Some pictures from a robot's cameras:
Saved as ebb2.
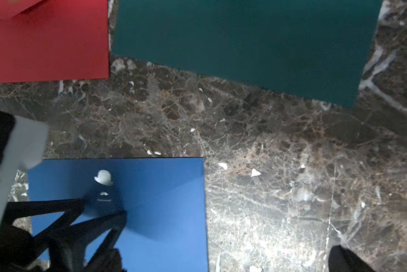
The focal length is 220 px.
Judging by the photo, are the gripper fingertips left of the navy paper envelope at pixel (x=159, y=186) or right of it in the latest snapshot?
Right.
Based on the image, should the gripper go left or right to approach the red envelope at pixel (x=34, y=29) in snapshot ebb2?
Left.
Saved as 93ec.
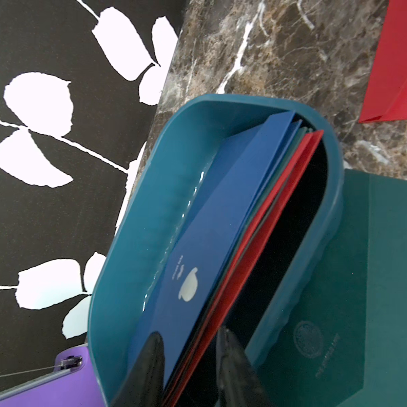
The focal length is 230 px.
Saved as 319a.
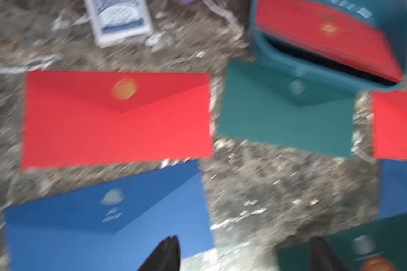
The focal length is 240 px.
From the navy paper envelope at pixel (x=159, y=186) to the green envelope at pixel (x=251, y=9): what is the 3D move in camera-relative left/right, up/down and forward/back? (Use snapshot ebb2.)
Right by 0.085 metres, up by 0.142 metres and back by 0.032 metres.
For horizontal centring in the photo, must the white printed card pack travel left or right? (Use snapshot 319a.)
Right.
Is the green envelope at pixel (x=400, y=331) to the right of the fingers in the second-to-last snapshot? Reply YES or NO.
YES.
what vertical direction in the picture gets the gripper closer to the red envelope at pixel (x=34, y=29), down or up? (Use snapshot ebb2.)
Up.
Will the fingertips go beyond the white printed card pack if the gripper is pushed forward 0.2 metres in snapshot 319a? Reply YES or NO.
NO.
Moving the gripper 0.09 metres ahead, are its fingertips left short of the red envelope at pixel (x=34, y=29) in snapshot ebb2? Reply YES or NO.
YES.
